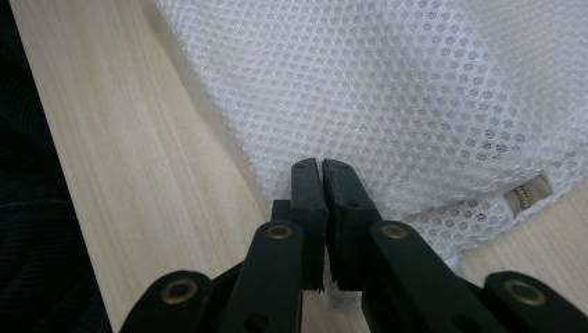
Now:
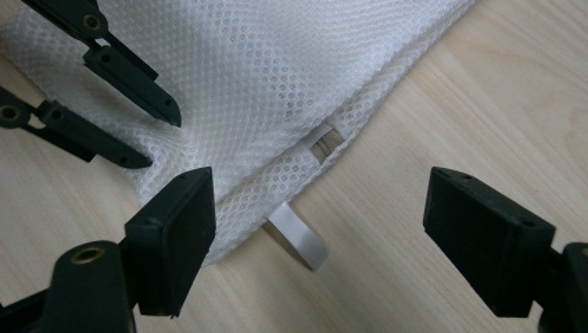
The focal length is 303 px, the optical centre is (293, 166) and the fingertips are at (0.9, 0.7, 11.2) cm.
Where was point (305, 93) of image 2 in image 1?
[529, 125]
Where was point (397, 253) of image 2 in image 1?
out of view
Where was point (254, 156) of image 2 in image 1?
[435, 193]
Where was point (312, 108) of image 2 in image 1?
[536, 149]
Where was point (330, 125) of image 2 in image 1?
[540, 172]
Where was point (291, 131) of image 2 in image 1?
[500, 173]
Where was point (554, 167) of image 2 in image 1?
out of view
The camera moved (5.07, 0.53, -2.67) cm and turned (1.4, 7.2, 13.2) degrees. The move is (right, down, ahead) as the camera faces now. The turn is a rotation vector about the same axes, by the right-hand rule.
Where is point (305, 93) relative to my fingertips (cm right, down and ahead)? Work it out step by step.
Same point in image 1: (529, 125)
Lens distortion: small
Corrected for the turn = (529, 125) rotated by (-1.4, -7.2, -13.2) degrees = (459, 91)
Parallax in x = 459 − 305 = 154 px
Pixels from centre = 459 − 293 = 166 px
Depth = (focal length × move right − pixels from centre × move ahead) ÷ parallax = (303 × 5.07 − 166 × (-2.67)) ÷ 154 = (1536.21 − (-443.22)) ÷ 154 = 1979.43 ÷ 154 = 12.9 cm
Right of the camera = (x − centre x) × depth ÷ focal length = (305 − 293) × 12.9 ÷ 303 = 0.5 cm
Down from the camera = (y − centre y) × depth ÷ focal length = (93 − 166) × 12.9 ÷ 303 = -3.1 cm
From the fingertips = (right, down, depth) − fingertips = (0.5, -3.1, 12.9) − (0.9, 0.7, 11.2) = (-0.4, -3.8, 1.7) cm
Between the fingers? no
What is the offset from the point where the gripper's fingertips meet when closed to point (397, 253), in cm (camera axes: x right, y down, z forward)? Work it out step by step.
Same point in image 1: out of view, so can't triangulate
Depth ≈ 13.4 cm
Right of the camera = (x − centre x) × depth ÷ focal length = (397 − 293) × 13.4 ÷ 303 = 4.6 cm
Down from the camera = (y − centre y) × depth ÷ focal length = (253 − 166) × 13.4 ÷ 303 = 3.8 cm
From the fingertips = (right, down, depth) − fingertips = (4.6, 3.8, 13.4) − (0.9, 0.7, 11.2) = (3.7, 3.1, 2.2) cm
Between the fingers? no
